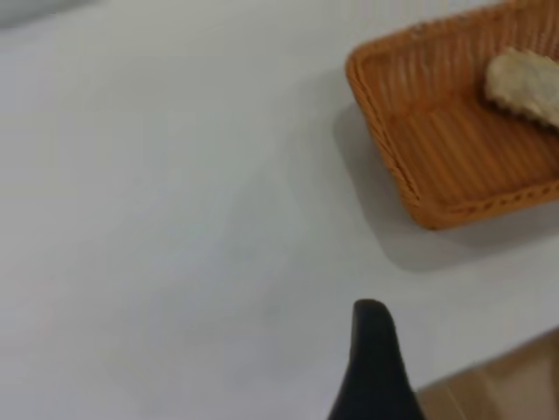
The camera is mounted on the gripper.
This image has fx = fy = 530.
Operator: Where along the depth axis is the spot at 392,101, counting from the camera, in millimetres? Leave out the unit.
Robot: 490
Operator: Where along the depth axis is the basket @ 437,131, counting from the camera, in millimetres? Leave out the unit.
Robot: 497
Operator: Where along the depth axis is the spot at 316,229, counting from the camera, in millimetres? Leave out the unit.
Robot: 483
Operator: Where along the depth axis is the wooden floor @ 507,385, counting from the camera, in millimetres? Leave out the unit.
Robot: 404
Operator: Where along the depth axis is the spot at 272,20, counting from the camera, in millimetres? Leave out the unit.
Robot: 615
Operator: Where along the depth axis is the spot at 284,281, counting from the camera, in millimetres? Leave out the unit.
Robot: 458
